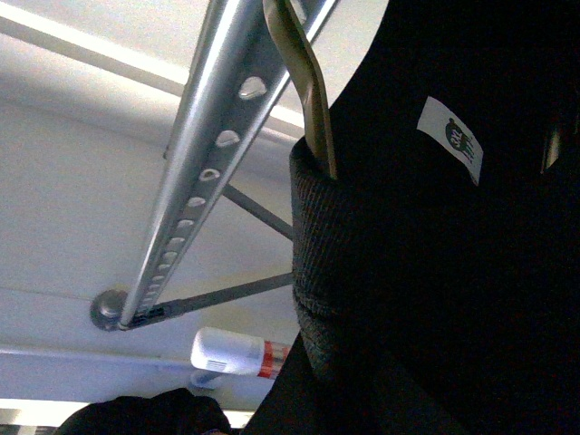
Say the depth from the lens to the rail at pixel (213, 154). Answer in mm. 274
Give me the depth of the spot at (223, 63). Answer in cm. 19.0
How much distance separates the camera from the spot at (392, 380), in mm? 67
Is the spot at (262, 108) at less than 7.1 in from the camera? No
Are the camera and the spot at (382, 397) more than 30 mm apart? Yes
